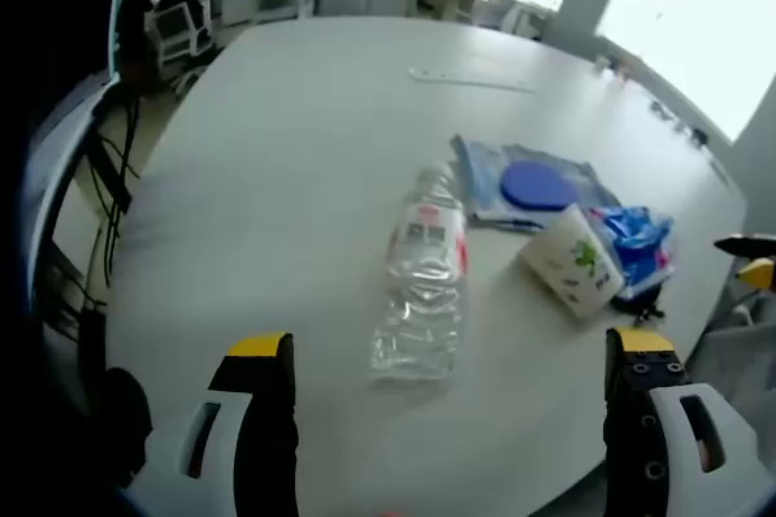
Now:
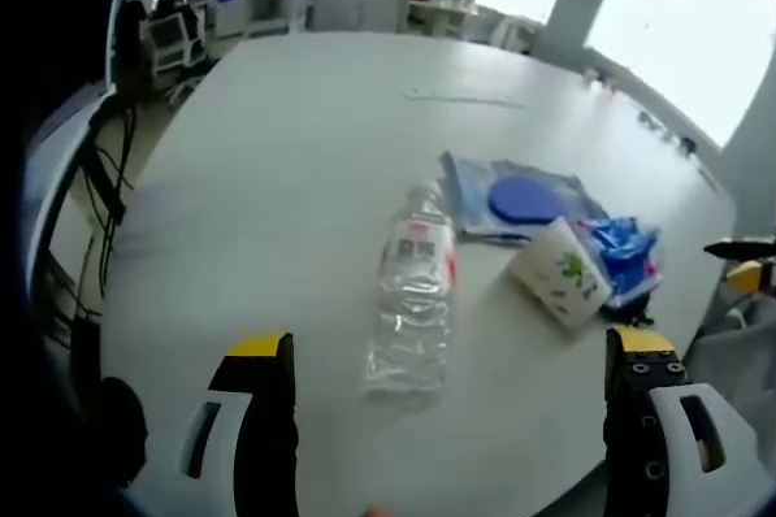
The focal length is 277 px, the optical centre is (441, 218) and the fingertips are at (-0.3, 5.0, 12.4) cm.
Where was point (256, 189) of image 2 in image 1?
[263, 174]
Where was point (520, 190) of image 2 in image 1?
[532, 175]
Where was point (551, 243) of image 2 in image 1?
[564, 231]
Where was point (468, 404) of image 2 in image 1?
[477, 394]
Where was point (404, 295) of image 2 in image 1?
[414, 281]
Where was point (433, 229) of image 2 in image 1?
[444, 213]
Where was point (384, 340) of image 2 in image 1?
[391, 328]
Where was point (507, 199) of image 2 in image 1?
[519, 184]
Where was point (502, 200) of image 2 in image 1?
[514, 185]
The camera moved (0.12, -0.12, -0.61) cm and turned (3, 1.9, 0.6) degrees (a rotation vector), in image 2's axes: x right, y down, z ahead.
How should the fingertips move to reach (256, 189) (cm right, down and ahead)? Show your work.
Same point in image 1: (263, 174)
Lens distortion: too large to triangulate
Estimated depth ≈ 24.8 cm
Right of the camera ≈ -19.8 cm
Down from the camera ≈ -3.1 cm
From the fingertips = (right, down, depth) - fingertips = (-19.8, -3.1, 24.8) - (-0.3, 5.0, 12.4) = (-19.5, -8.1, 12.4) cm
Between the fingers? no
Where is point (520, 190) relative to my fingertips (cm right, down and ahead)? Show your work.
Same point in image 1: (532, 175)
Lens distortion: small
With the camera's turn undone = (532, 175) rotated by (-3, -1.9, -0.6) degrees = (521, 189)
Disparity in x = 521 - 520 = 1 px, too small to triangulate
Estimated depth ≈ 32.8 cm
Right of the camera ≈ 9.7 cm
Down from the camera ≈ -3.4 cm
From the fingertips = (right, down, depth) - fingertips = (9.7, -3.4, 32.8) - (-0.3, 5.0, 12.4) = (10.0, -8.4, 20.4) cm
Between the fingers? no
